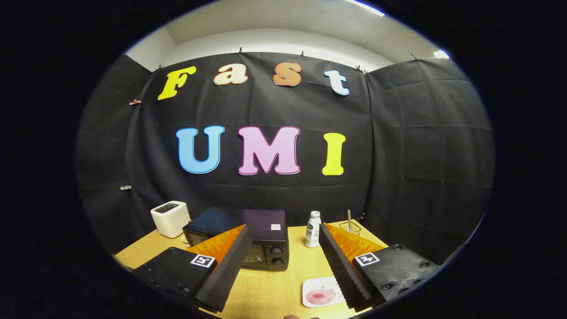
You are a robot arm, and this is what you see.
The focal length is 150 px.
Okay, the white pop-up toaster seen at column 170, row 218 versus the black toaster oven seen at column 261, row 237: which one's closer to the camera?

the black toaster oven

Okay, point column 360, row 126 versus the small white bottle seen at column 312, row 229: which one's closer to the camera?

the small white bottle seen at column 312, row 229

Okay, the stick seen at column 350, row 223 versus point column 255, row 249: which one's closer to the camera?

point column 255, row 249

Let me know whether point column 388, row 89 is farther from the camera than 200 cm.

no

